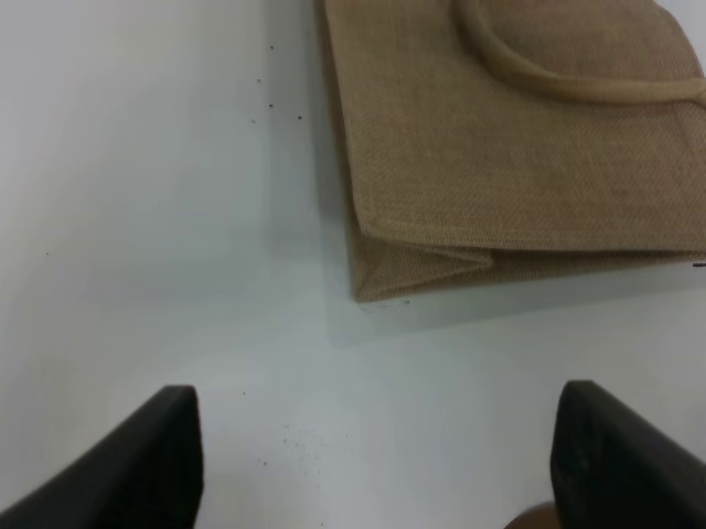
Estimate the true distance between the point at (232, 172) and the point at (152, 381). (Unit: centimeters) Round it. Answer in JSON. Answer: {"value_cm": 15}
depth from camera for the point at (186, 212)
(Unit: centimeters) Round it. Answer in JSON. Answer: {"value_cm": 44}
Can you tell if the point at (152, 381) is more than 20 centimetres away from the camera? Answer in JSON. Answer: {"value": true}
